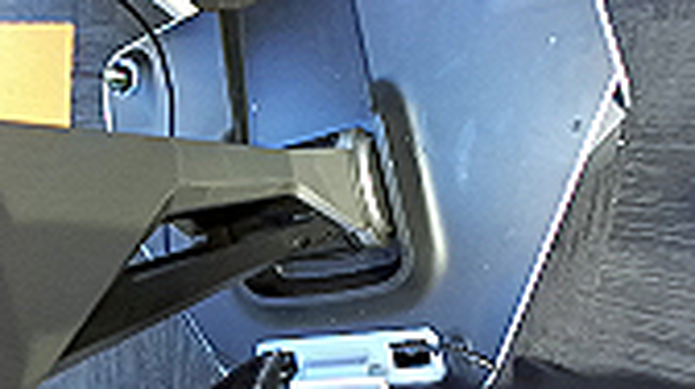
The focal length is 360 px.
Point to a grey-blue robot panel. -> (498, 134)
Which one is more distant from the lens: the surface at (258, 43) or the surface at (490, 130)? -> The surface at (258, 43)
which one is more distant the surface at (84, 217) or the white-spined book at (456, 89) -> I can't tell, because I don't see any white-spined book.
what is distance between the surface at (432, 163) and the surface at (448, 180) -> Around 2.5 cm
